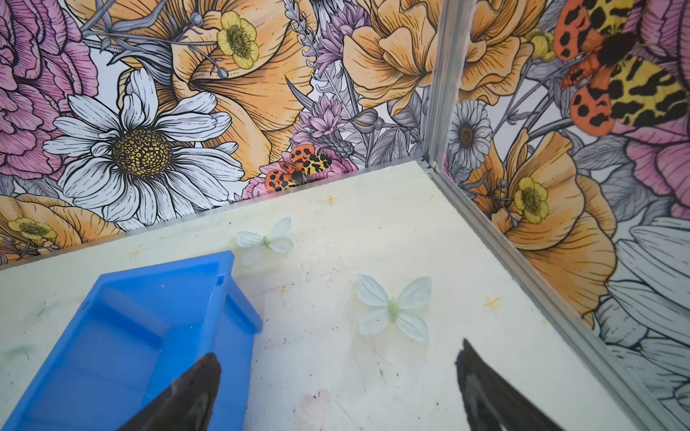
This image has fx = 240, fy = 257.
the blue plastic storage bin @ (123, 336) depth = 271 mm
the surface at (398, 332) observed depth = 296 mm
farthest of the surface at (613, 381) and the surface at (380, 103) = the surface at (380, 103)
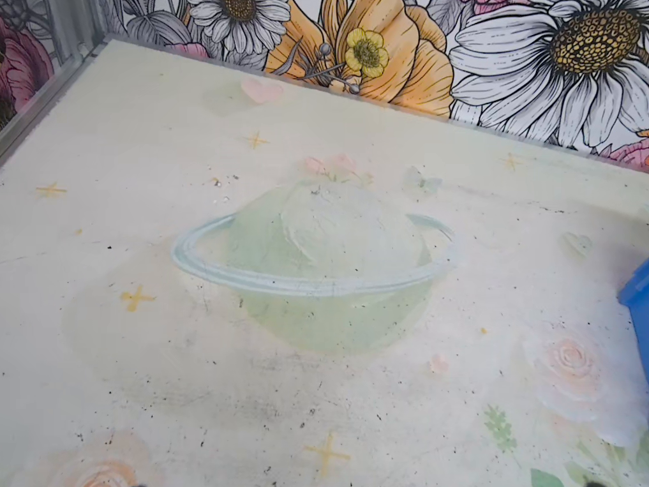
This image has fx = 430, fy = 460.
the surface at (537, 269) depth = 435 mm
the surface at (53, 320) observed depth = 331 mm
farthest of the surface at (615, 343) and the surface at (531, 147) = the surface at (531, 147)
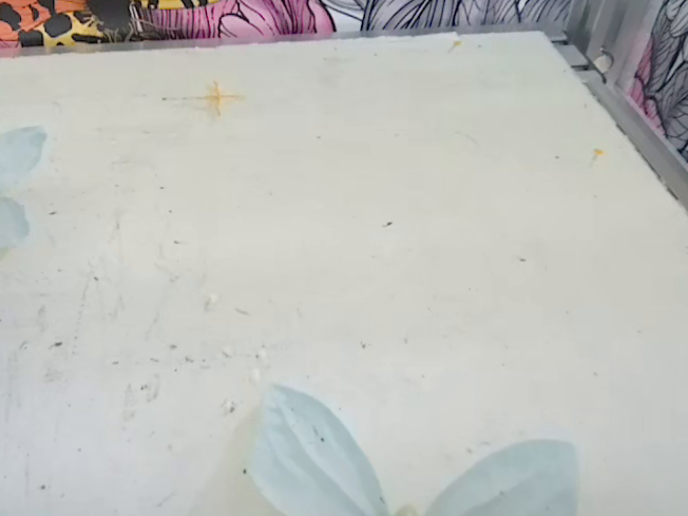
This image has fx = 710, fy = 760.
the surface at (411, 11) depth = 461 mm
the surface at (81, 288) observed depth = 266 mm
farthest of the surface at (99, 307) and the surface at (639, 157) = the surface at (639, 157)
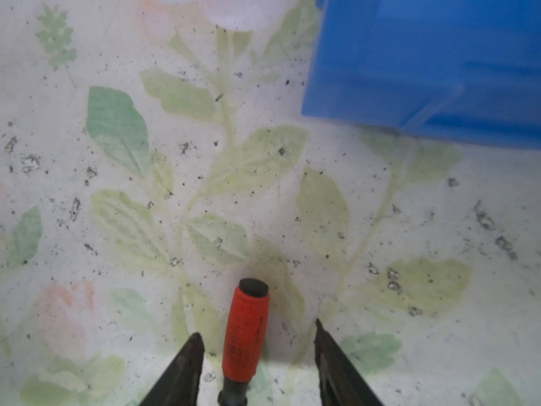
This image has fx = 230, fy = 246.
the handle @ (245, 334) depth = 100 mm
the surface at (73, 282) observed depth = 121 mm
farthest of the surface at (341, 58) and the surface at (193, 46) = the surface at (193, 46)
